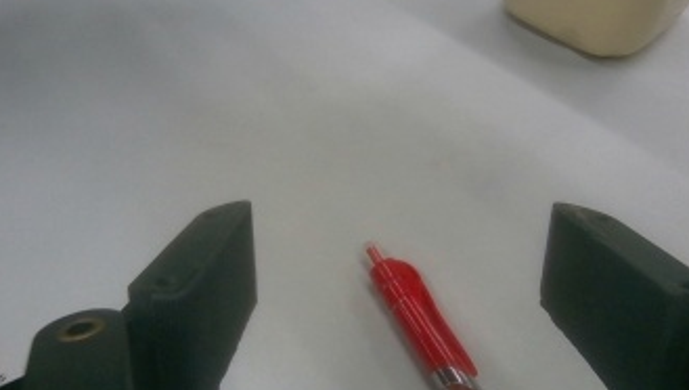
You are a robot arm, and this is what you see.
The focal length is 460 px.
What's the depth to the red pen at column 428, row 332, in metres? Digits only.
0.152

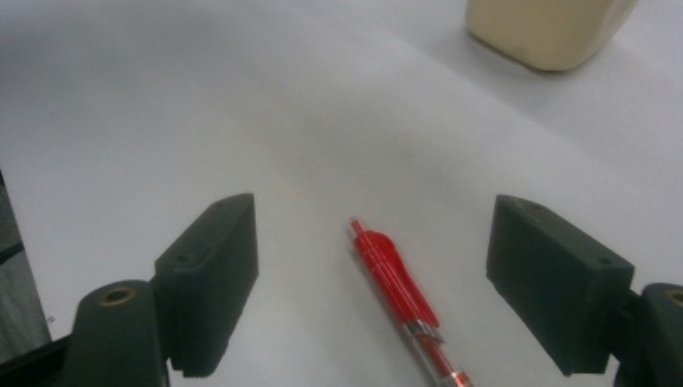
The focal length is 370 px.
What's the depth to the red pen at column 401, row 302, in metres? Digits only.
0.150

